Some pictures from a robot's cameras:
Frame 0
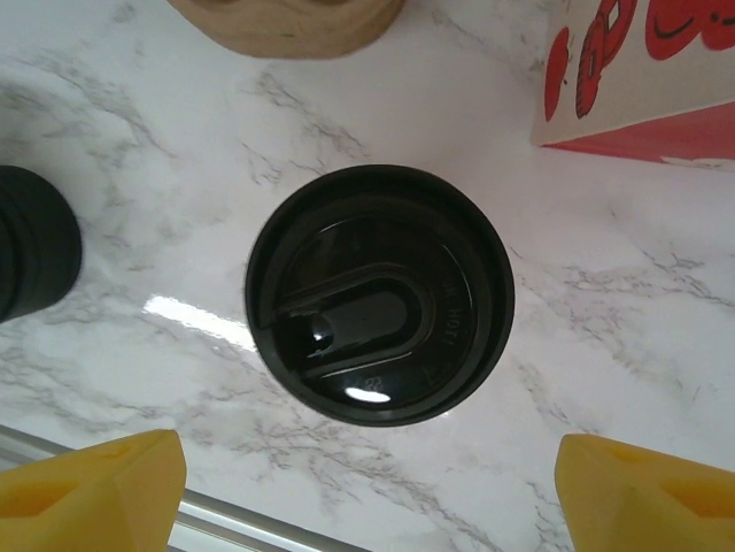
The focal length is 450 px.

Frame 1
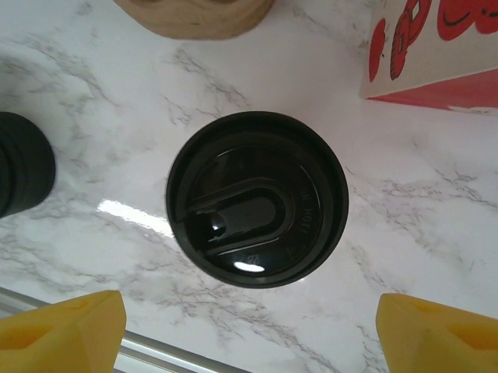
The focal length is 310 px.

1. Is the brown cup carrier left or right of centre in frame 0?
Left
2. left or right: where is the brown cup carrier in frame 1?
Left
